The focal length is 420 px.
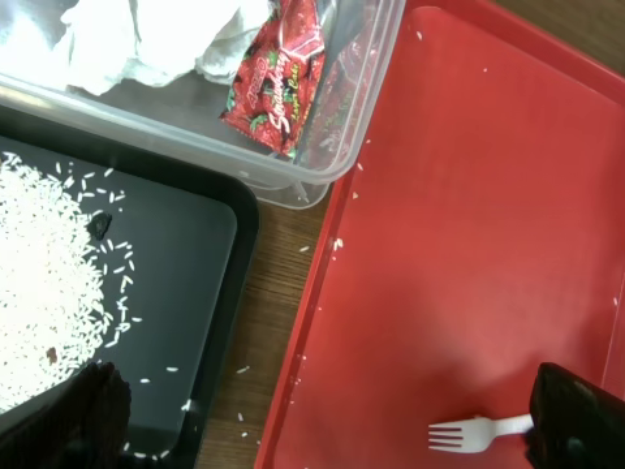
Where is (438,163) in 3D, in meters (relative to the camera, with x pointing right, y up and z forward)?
(0.096, 0.054, 0.319)

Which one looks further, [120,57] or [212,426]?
[212,426]

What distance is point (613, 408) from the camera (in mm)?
68

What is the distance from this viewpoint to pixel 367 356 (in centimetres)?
29.8

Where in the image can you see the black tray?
(194, 248)

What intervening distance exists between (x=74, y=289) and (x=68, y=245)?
0.026 meters

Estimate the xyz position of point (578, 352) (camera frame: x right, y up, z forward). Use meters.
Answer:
(0.227, -0.101, 0.347)

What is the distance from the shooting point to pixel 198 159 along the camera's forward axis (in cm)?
23.5

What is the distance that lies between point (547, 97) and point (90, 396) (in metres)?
0.389

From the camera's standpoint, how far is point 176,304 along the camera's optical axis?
268 mm

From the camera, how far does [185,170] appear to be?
0.816 ft

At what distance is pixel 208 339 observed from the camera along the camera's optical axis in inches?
10.70

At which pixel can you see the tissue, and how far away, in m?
[147,38], 0.242 m

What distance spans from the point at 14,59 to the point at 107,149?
7.7cm

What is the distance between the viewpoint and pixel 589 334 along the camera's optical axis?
351 mm

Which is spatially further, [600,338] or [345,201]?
[600,338]

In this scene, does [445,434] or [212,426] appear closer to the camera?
[212,426]

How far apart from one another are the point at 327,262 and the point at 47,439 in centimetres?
22.9

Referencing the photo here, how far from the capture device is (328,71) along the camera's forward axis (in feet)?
0.926
